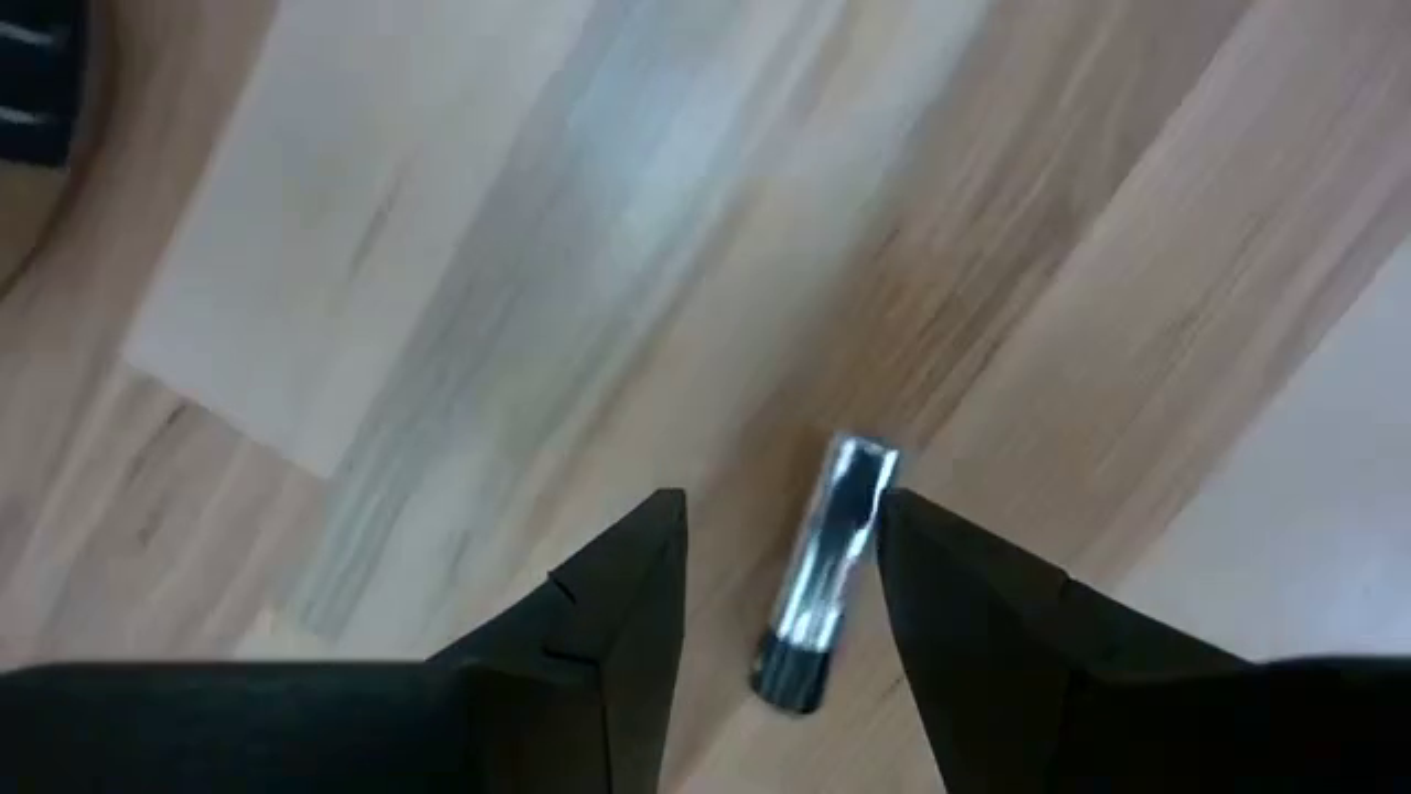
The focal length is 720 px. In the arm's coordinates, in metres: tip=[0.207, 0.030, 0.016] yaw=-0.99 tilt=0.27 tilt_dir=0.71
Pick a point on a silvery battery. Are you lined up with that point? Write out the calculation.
Silvery battery: pixel (823, 567)
Where the gripper would land: (773, 502)
Gap right in the picture ≈ 0.008 m
Gap up in the picture ≈ -0.010 m
Picture right, in the arm's axes = (cos(yaw), sin(yaw)) = (cos(-0.99), sin(-0.99)) = (0.549, -0.836)
Picture up, in the arm's axes = (-sin(yaw), cos(yaw)) = (0.836, 0.549)
Move = gap right * picture right + gap up * picture up = 0.008 * (0.549, -0.836) + (-0.010) * (0.836, 0.549) = (-0.004, -0.012) m
Goal = tip + move = (0.207, 0.030) + (-0.004, -0.012) = (0.203, 0.018) m
Distance to move = sqrt((-0.004)^2 + (-0.012)^2) = 0.013 m
Lined up (within 0.02 m)? 0.013 < 0.02, so yes
